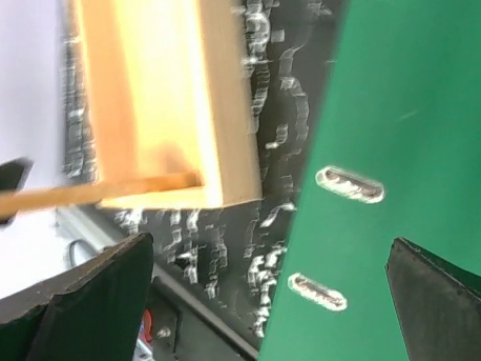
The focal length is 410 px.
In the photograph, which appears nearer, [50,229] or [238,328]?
[238,328]

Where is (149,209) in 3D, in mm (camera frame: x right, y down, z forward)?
(-119, 39, 553)

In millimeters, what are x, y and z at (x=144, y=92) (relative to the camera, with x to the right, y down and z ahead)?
(-117, -108, 519)

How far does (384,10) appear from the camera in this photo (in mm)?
216

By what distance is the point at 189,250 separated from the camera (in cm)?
49.9

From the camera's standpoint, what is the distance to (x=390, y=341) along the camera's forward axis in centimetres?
25.0

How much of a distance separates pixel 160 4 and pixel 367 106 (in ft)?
1.085

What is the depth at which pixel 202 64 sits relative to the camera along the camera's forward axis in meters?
0.367

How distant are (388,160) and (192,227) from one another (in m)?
0.301

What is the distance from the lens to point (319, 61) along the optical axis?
332mm

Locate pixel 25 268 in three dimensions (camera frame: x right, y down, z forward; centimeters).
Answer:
(-40.9, 16.9, 80.9)

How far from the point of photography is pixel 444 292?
3.76 inches

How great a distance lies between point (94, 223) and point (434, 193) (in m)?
0.584

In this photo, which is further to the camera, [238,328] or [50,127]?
[50,127]

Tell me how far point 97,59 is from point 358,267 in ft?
1.442

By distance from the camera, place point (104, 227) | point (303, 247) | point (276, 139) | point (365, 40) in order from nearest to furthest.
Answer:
1. point (365, 40)
2. point (303, 247)
3. point (276, 139)
4. point (104, 227)

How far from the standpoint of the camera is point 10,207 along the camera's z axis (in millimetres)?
337

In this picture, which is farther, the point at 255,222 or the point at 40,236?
the point at 40,236

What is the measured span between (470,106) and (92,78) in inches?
17.90

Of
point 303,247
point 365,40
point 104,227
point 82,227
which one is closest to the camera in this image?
point 365,40

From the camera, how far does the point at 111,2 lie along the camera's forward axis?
0.551 metres

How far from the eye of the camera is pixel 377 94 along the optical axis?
8.90 inches

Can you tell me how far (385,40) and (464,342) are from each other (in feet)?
0.577
